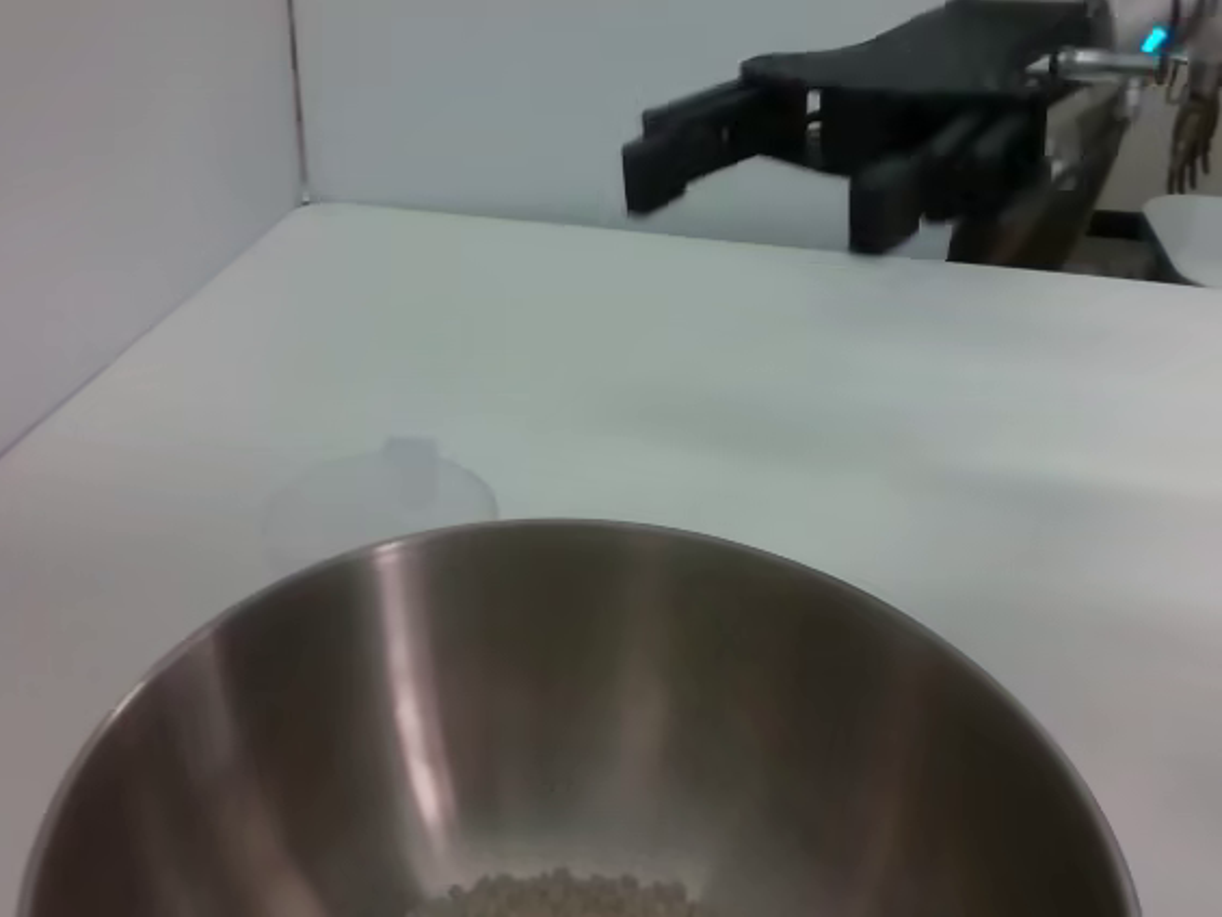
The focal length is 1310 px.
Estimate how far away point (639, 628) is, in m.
0.373
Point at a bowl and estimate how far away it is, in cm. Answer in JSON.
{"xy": [379, 680], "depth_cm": 36.2}
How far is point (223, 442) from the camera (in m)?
0.588
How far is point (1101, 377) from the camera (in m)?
0.640
